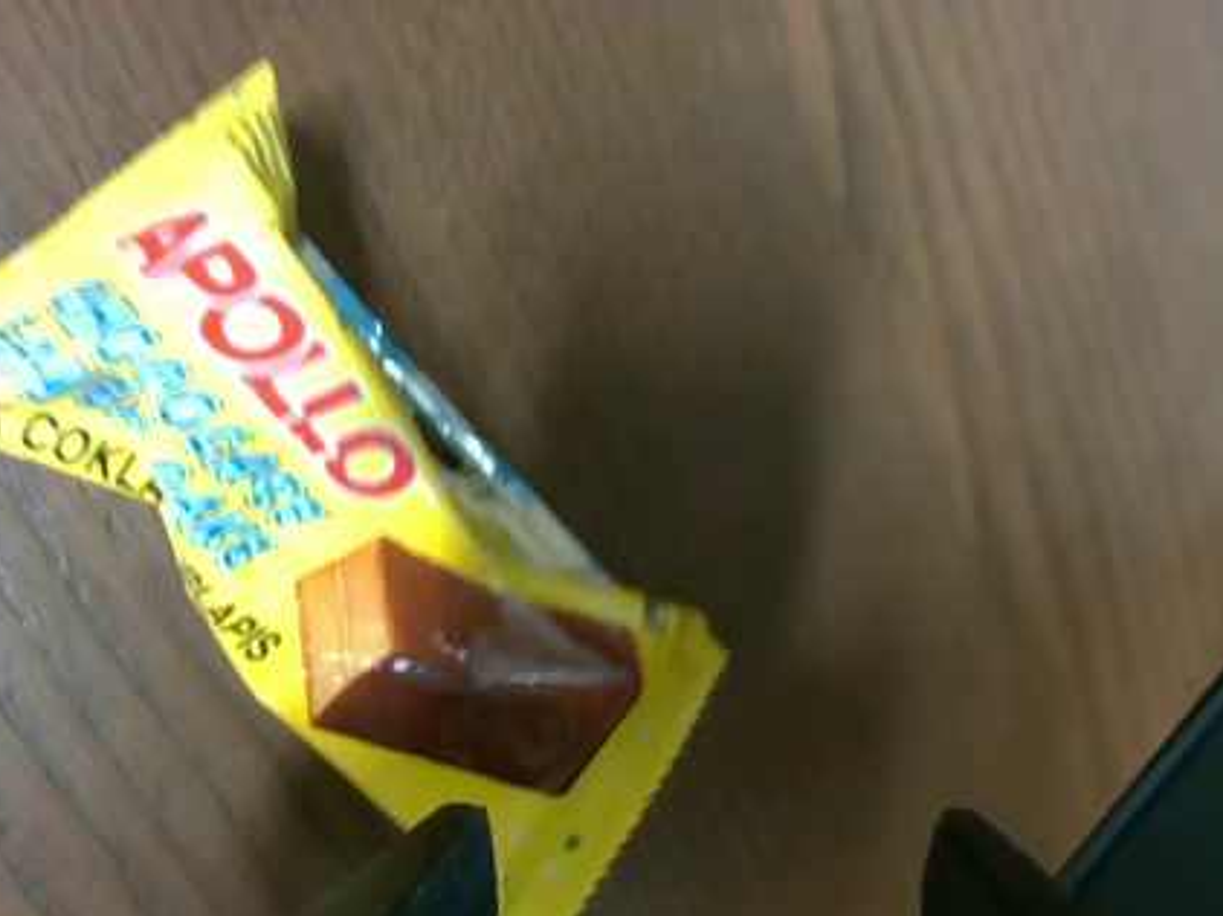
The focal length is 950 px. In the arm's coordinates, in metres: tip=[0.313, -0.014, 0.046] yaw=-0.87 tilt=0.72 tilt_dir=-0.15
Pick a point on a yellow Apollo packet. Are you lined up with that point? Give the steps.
Yellow Apollo packet: at (291, 552)
Where the gripper would land if lowered vertically: (548, 774)
Gap right in the image ≈ -0.031 m
Gap up in the image ≈ 0.030 m
Image right, in the arm's axes = (cos(yaw), sin(yaw)) = (cos(-0.87), sin(-0.87)) = (0.645, -0.764)
Image up, in the arm's axes = (-sin(yaw), cos(yaw)) = (0.764, 0.645)
Move = gap right × image right + gap up × image up = -0.031 × (0.645, -0.764) + 0.030 × (0.764, 0.645) = (0.003, 0.043) m
Goal = tip + move = (0.313, -0.014) + (0.003, 0.043) = (0.316, 0.029) m
Length of the move = √(0.003² + 0.043²) = 0.043 m
Lined up (within 0.02 m)? 0.043 ≥ 0.02, so no
